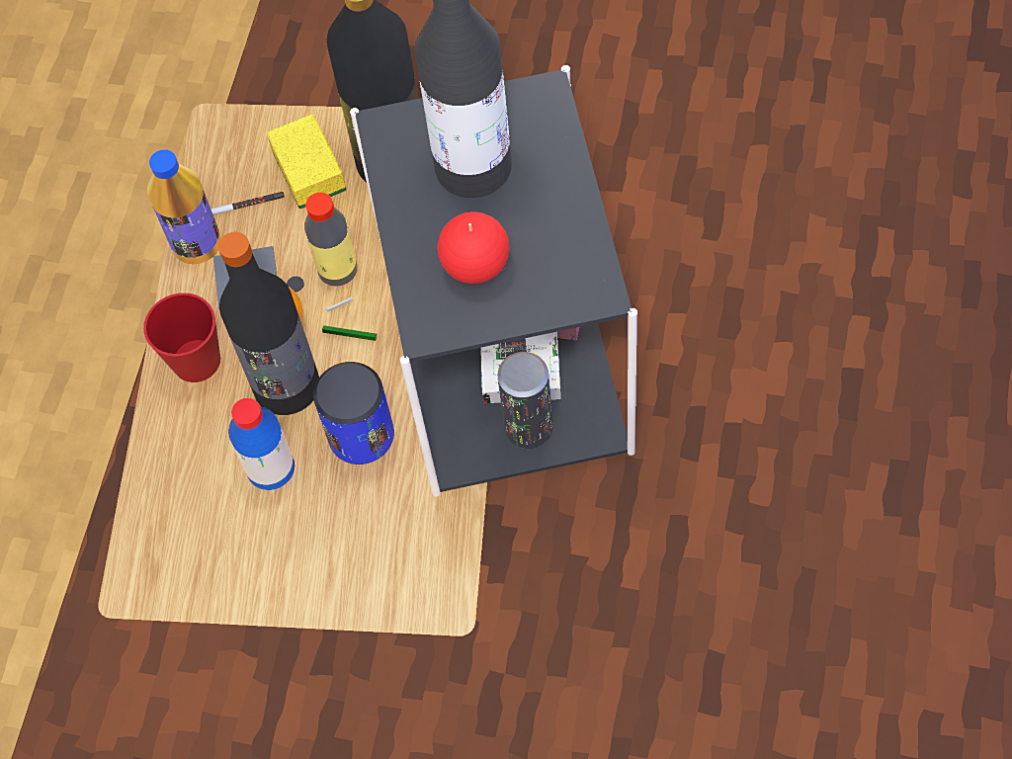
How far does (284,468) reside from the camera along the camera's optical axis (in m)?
1.879

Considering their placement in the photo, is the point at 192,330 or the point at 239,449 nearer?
the point at 239,449

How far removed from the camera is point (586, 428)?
190.7cm

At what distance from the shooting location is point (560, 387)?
1931 mm

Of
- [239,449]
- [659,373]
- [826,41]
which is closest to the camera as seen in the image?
[239,449]

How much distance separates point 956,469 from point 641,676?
41.0 centimetres

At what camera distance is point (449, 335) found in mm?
1623

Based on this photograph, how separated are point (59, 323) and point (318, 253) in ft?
3.446

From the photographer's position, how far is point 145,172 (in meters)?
2.993

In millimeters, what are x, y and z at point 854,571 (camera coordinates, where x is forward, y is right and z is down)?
(1821, 365, 201)

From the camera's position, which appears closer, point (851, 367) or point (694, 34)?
point (851, 367)

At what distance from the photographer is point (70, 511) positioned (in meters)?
2.709

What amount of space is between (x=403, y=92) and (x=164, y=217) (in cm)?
30.5

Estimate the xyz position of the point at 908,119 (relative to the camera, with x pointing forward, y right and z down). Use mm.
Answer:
(2076, 481, -311)

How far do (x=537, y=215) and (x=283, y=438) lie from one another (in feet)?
1.266

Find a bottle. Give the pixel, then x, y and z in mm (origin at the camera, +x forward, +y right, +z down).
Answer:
(329,240), at (1931, -196, -154)

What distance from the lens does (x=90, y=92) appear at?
10.102 ft

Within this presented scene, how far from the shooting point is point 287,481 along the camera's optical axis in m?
1.905
